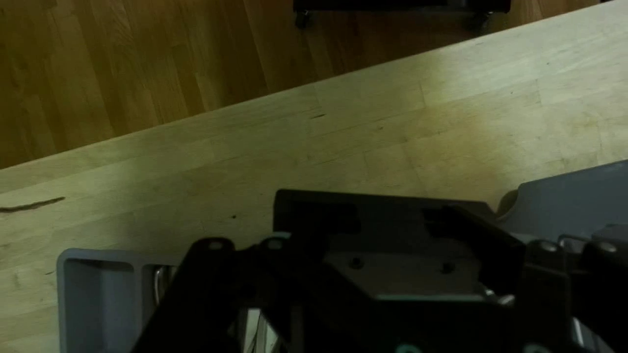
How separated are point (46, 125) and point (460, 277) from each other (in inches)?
61.43

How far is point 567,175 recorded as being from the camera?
0.925 feet

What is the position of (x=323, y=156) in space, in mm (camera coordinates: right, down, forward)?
(6, -18, 311)

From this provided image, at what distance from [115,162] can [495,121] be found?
1.090ft

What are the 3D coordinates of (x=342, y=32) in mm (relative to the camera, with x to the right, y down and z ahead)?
(83, -470, 1163)

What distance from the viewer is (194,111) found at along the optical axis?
123.7 cm

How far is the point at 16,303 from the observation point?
34.9cm

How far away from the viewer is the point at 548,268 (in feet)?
0.333

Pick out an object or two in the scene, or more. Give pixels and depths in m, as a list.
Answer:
- rack (579, 201): 0.277 m

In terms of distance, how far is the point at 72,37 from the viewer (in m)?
1.243

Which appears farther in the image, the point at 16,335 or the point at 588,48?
the point at 16,335

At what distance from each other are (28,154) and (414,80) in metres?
1.518

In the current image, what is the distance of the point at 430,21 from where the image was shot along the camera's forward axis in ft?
3.733

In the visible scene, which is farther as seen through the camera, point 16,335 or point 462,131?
point 16,335

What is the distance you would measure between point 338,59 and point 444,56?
0.927 meters

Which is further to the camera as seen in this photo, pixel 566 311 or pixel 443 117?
pixel 443 117

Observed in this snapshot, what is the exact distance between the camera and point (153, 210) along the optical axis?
0.328 meters

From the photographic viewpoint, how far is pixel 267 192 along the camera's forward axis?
1.045ft
